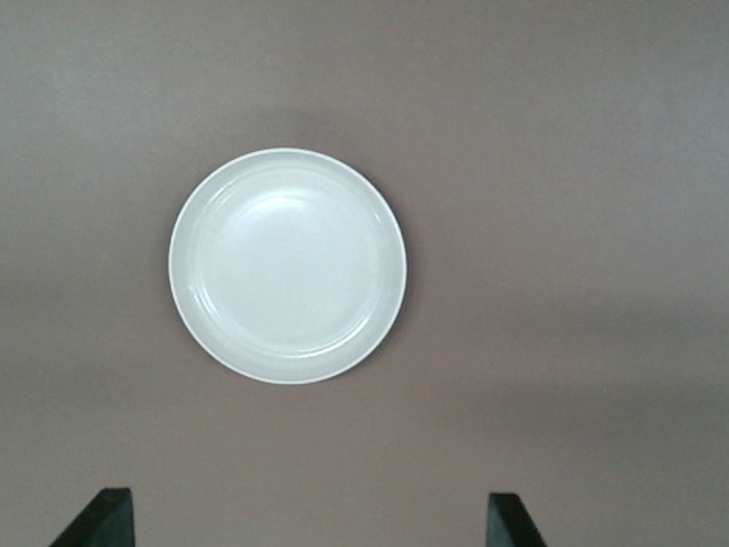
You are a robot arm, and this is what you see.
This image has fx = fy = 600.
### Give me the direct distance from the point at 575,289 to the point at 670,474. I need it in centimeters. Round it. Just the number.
19

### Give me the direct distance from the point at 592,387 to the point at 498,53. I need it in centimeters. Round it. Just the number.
30

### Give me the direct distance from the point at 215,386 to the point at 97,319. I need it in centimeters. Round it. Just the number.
12

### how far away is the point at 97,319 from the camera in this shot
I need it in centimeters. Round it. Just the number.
54

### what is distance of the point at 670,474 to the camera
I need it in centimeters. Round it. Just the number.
54

